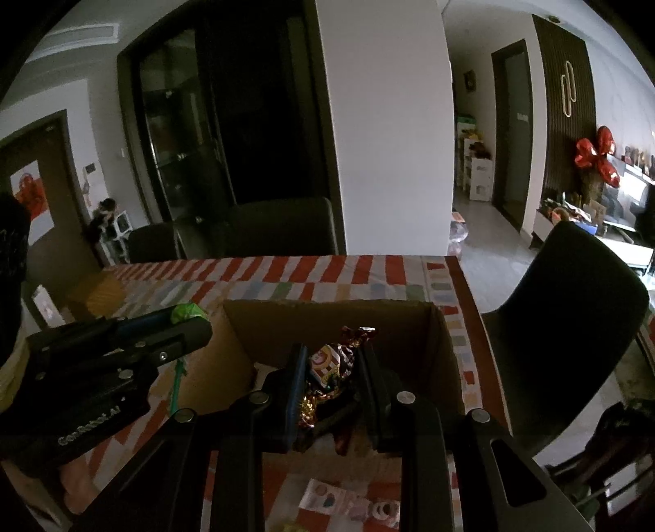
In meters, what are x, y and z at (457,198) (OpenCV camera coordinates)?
(1.719, -1.133, 2.997)

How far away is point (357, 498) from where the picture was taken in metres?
0.194

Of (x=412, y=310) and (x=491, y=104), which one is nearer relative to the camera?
(x=412, y=310)

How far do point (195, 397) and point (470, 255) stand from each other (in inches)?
84.95

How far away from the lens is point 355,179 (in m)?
1.219

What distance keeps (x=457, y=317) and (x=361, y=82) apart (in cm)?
112.1

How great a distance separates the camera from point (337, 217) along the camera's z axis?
135.9 cm

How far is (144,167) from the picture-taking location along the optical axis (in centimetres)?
141.5

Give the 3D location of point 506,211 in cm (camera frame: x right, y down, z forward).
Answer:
(217.6, -88.0, 250.9)

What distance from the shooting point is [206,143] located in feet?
4.327

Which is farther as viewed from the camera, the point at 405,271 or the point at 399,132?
the point at 399,132

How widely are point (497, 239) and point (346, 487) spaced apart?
8.302 feet

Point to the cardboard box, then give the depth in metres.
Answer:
[328,319], 0.254 metres

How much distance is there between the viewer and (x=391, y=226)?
52.69 inches

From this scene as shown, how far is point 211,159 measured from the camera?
138.3cm

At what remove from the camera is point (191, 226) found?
5.628ft

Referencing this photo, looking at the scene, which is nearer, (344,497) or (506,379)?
(344,497)

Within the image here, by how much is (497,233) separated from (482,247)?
0.457 meters
